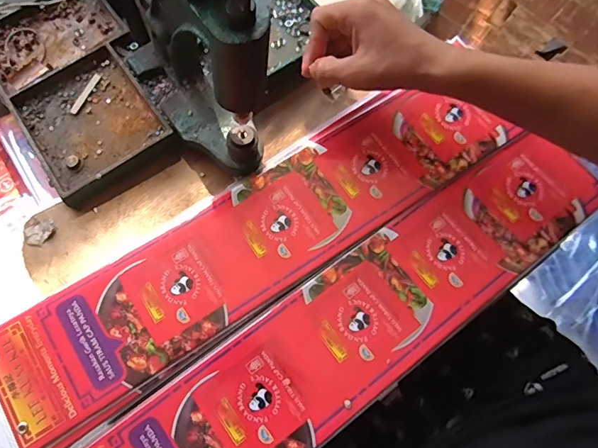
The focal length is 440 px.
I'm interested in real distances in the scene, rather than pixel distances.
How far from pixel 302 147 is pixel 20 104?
31.4cm

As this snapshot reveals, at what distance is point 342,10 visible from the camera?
391 millimetres

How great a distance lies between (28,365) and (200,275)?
16.5 cm

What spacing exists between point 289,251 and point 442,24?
1.31 metres

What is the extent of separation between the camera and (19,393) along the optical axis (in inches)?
13.18

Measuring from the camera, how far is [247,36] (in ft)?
0.88

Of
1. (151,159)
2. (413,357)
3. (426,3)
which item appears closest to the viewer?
(413,357)

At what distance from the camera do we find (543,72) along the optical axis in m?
0.39

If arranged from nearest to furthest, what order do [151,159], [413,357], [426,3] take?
[413,357] < [151,159] < [426,3]

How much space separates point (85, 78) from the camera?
0.46 metres

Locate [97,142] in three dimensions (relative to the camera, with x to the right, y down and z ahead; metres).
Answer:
(-0.216, -0.087, 0.436)

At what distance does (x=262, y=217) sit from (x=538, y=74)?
254 mm

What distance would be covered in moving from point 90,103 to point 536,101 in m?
0.43

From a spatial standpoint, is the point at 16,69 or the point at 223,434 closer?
the point at 223,434

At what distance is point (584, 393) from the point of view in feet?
1.56

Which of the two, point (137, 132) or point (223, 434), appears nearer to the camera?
point (223, 434)

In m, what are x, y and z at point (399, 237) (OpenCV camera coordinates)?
(0.092, 0.012, 0.446)

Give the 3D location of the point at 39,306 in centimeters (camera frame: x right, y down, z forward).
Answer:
(-23.0, 7.4, 35.8)

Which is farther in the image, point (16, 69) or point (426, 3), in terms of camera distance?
point (426, 3)

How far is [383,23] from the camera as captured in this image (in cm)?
38.7

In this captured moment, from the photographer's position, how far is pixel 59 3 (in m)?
0.49

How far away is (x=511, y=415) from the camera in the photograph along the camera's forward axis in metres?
0.46

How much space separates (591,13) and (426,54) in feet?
3.77
